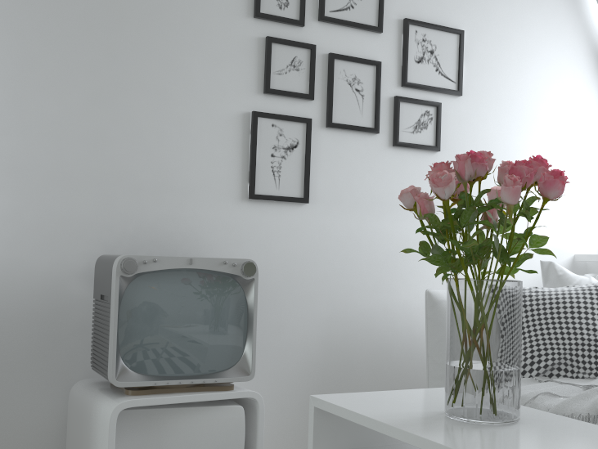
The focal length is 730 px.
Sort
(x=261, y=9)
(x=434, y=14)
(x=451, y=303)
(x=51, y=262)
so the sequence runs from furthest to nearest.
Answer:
(x=434, y=14)
(x=261, y=9)
(x=51, y=262)
(x=451, y=303)

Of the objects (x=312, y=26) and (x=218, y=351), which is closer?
(x=218, y=351)

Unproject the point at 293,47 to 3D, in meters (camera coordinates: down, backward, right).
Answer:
(-0.63, -2.59, -0.02)

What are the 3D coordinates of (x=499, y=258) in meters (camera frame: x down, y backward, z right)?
(0.08, -1.62, 0.44)

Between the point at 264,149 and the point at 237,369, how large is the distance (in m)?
0.82

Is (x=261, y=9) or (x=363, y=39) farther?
(x=363, y=39)

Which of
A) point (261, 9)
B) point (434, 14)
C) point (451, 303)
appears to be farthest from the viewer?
point (434, 14)

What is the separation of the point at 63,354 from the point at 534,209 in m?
1.44

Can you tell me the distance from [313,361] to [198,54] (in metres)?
1.15

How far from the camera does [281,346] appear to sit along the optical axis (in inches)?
100

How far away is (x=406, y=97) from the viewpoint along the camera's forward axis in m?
2.82

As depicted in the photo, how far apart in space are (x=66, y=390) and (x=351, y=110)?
1.40m

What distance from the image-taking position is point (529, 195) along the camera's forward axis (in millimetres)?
3129

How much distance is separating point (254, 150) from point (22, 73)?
0.79 meters

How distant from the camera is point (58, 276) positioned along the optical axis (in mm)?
2194

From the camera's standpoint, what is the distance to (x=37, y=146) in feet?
7.14

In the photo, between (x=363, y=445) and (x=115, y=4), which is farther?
(x=115, y=4)

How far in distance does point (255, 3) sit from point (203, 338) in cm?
121

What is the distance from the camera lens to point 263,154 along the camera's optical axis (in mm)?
2524

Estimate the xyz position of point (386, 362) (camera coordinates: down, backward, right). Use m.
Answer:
(0.52, -2.76, 0.33)

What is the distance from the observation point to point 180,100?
240cm

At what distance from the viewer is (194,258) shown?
6.53 ft

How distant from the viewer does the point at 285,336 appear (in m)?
2.56
